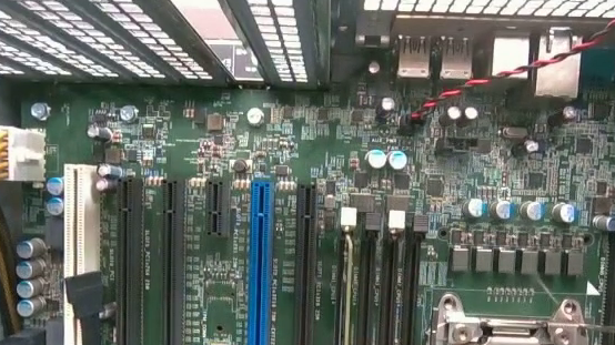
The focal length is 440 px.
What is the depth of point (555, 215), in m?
0.197
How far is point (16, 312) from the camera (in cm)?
20.4
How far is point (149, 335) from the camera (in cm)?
20.7
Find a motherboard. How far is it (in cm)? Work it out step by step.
Location: (264, 230)
Opposite edges: (23, 282), (609, 264)
Size in pixels = √((609 - 23)² + (282 - 264)²) = 586 px
Actual size ≈ 27.2 cm
Depth = focal length × actual size / size in pixels = 440 × 27.2 / 586 = 20.4 cm
